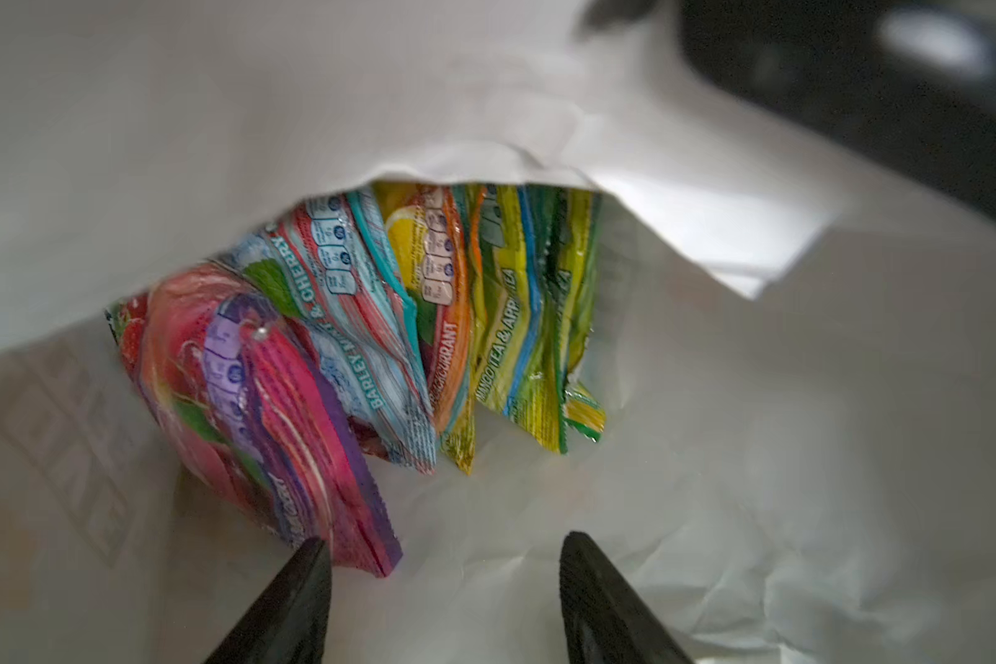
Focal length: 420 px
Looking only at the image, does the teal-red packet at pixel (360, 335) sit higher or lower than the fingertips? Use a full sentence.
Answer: In the image, the teal-red packet at pixel (360, 335) appears higher than the fingertips.
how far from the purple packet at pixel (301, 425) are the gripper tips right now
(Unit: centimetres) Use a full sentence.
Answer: The separation between the fingertips and the purple packet at pixel (301, 425) measures 7.3 cm.
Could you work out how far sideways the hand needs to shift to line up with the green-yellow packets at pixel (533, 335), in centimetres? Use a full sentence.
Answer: To line the gripper up with the green-yellow packets at pixel (533, 335), it needs to move 4.2 cm right.
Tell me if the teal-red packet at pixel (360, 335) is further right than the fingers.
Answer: No.
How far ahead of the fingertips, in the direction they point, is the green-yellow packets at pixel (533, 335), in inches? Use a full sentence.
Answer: Along the tool axis, the green-yellow packets at pixel (533, 335) sits beyond the tool tip by 4.1 in.
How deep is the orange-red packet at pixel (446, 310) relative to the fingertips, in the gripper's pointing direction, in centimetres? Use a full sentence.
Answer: To be level with the orange-red packet at pixel (446, 310), the gripper must still advance 9.3 cm.
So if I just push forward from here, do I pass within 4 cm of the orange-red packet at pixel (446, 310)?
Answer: Yes.
